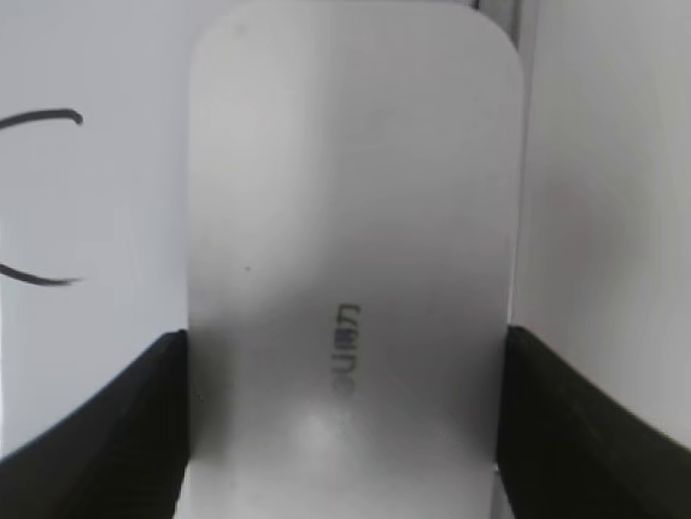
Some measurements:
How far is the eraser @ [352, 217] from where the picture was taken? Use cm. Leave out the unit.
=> 10.5
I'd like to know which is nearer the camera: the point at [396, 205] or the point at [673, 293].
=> point at [396, 205]
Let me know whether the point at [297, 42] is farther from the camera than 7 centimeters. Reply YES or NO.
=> YES
